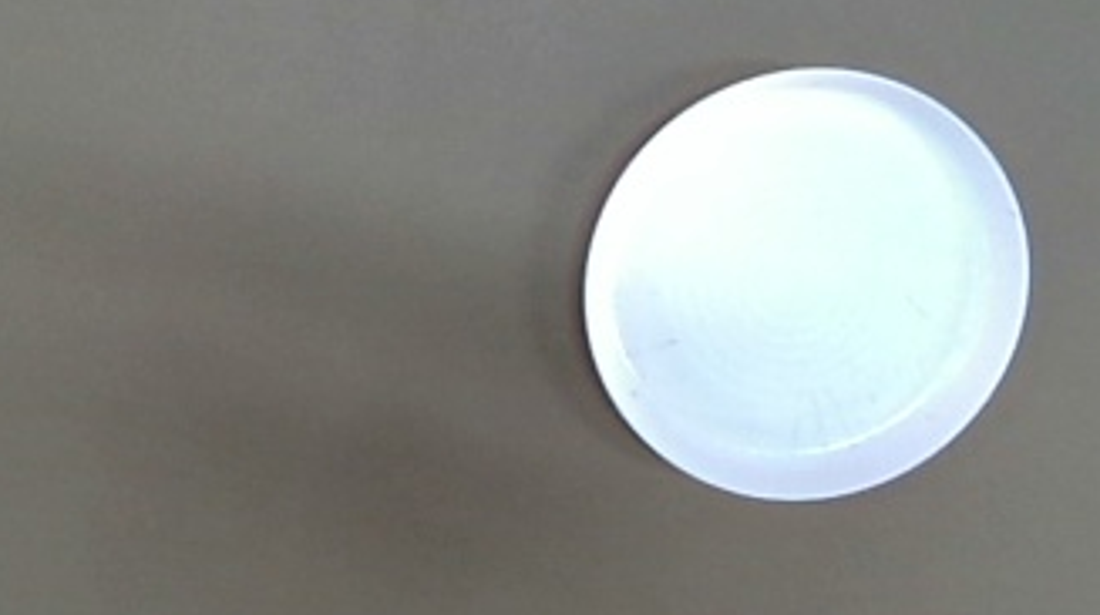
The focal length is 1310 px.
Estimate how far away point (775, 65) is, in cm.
54.2
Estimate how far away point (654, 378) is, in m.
0.562
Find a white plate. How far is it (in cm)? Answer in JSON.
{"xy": [809, 283], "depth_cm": 55.5}
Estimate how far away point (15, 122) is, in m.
0.552
